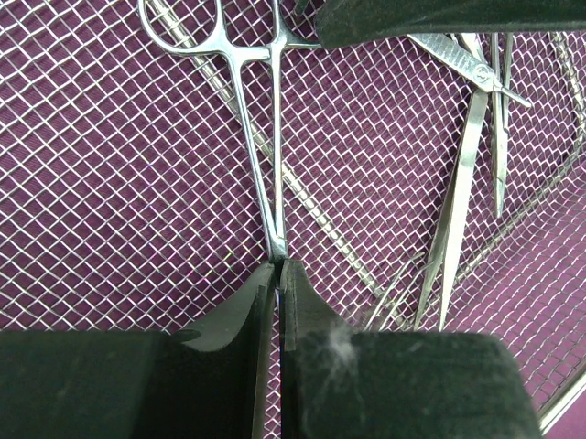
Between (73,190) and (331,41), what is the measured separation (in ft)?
0.331

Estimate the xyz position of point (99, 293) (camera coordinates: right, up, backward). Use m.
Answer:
(-0.073, -0.026, -0.133)

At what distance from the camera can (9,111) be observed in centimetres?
11.3

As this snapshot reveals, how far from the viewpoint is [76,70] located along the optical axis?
0.117 m

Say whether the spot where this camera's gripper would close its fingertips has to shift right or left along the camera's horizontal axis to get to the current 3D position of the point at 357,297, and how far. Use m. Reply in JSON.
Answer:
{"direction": "right", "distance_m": 0.037}

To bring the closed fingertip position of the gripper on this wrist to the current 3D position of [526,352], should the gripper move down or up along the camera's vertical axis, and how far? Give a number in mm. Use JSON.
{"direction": "down", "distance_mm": 37}

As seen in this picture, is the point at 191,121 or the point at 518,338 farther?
the point at 518,338

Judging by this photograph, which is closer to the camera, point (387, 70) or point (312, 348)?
point (312, 348)

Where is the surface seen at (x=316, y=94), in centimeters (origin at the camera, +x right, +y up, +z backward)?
(0.8, 5.3, -14.5)

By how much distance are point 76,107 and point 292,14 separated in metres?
0.084

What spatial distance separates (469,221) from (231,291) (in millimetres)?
127

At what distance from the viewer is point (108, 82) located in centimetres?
12.1

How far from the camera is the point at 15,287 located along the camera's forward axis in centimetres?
12.3

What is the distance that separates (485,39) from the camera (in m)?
0.164

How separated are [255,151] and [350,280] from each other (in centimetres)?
7.5

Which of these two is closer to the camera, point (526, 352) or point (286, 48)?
point (286, 48)

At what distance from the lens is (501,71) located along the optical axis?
0.559 ft

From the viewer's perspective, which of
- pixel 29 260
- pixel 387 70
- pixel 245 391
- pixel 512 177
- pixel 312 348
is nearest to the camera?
pixel 312 348

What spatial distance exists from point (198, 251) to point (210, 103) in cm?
5.7

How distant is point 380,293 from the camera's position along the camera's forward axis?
177 millimetres

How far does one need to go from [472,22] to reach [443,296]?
12.0 centimetres

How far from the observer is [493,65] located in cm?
16.6

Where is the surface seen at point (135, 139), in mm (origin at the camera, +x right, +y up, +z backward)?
(-57, 30, -127)

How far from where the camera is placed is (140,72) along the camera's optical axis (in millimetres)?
123

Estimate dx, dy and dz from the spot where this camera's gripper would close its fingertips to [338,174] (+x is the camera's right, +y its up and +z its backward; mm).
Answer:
(25, 40, -6)

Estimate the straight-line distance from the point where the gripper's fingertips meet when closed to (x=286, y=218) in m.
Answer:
0.021

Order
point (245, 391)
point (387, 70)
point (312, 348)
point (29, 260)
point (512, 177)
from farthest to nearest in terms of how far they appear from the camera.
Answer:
point (512, 177)
point (387, 70)
point (29, 260)
point (245, 391)
point (312, 348)
